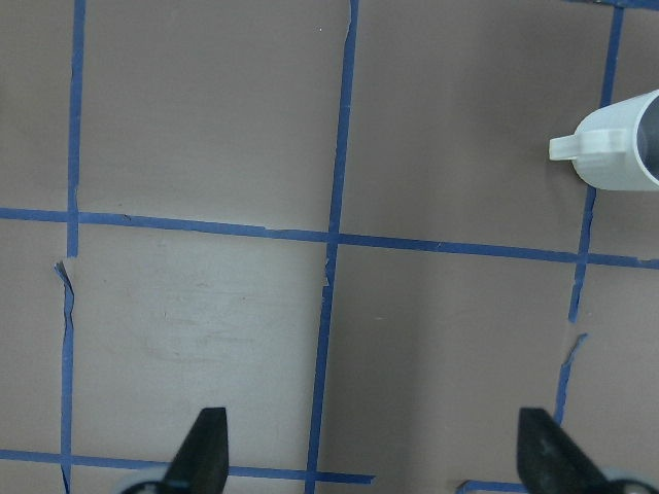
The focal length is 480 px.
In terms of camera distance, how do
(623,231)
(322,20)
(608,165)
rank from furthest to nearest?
(623,231)
(322,20)
(608,165)

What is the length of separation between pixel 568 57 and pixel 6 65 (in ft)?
1.644

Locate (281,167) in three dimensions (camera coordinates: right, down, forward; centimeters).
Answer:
(-4.8, -7.2, 43.4)

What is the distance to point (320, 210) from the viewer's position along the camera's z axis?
0.440 metres

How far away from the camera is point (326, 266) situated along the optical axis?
446 mm

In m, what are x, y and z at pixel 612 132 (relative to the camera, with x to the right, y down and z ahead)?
(0.208, -0.085, 0.355)

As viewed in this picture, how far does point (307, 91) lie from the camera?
42.7cm

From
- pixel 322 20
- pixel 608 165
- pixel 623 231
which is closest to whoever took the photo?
pixel 608 165

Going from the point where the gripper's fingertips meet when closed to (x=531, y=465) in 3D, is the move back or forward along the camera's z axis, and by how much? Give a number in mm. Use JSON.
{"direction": "back", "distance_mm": 25}

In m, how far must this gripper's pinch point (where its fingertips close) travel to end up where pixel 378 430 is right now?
0.332

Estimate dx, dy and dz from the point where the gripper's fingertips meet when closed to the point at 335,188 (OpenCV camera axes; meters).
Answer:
(-0.011, -0.111, 0.278)

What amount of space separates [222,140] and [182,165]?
1.69 inches

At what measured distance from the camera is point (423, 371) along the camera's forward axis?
0.462 m

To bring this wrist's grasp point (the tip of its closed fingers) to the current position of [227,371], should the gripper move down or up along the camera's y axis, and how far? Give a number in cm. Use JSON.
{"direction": "down", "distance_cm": 6.1}

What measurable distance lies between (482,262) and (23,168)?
1.410 ft

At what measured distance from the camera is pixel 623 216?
1.476 ft

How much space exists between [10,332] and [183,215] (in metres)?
0.199

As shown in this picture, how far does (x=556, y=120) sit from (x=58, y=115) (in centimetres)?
45.0

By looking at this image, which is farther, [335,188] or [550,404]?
[550,404]

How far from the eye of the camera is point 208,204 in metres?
0.436

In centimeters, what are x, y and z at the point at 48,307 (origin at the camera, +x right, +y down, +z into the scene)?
(-26.6, 5.7, 44.3)

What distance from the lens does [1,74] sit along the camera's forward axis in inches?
16.43

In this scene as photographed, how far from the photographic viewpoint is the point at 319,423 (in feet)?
1.524

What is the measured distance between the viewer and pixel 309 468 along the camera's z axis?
470mm

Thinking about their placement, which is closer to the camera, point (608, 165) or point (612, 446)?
point (608, 165)

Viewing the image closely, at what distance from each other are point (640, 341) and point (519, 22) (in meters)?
0.326

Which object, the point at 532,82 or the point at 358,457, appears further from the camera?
the point at 358,457
